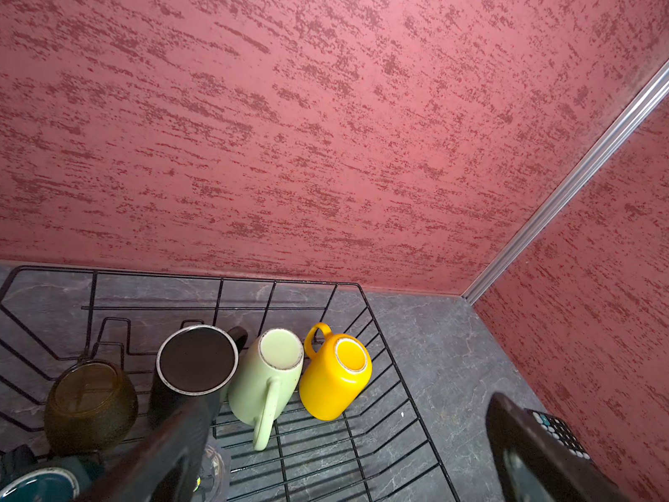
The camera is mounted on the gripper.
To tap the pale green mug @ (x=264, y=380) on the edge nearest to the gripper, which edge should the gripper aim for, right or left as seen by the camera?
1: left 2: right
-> 2
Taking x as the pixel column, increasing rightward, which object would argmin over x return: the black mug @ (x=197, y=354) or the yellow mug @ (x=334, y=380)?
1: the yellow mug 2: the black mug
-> 2
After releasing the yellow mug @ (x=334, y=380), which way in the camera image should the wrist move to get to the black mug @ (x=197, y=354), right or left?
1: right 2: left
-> 2
